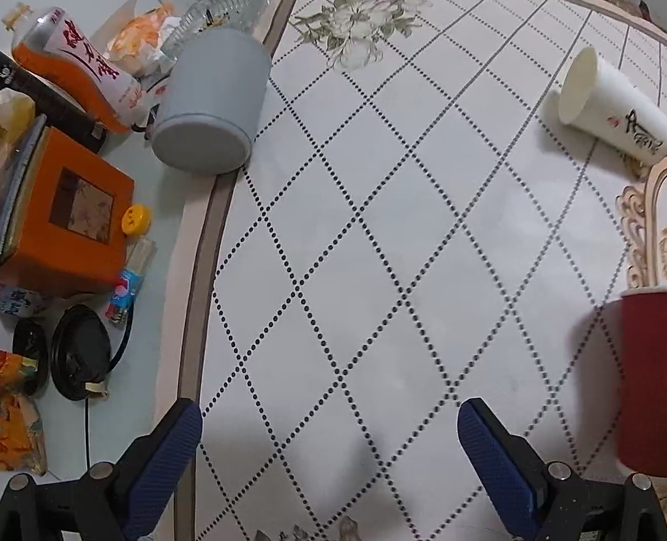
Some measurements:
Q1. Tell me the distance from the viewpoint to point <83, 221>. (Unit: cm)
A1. Point <83, 221> sits about 21.9 cm away.

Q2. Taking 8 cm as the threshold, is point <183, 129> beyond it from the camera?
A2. Yes

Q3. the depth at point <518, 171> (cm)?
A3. I'd say 20.7 cm.

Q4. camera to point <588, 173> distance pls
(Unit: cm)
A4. Close to 19.5 cm.

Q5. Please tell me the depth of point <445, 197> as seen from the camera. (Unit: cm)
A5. The camera is 21.4 cm from point <445, 197>.

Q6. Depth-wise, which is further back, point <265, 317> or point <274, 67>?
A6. Point <274, 67>, it's more distant.

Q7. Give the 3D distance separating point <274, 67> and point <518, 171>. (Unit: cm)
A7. Roughly 24.4 cm.

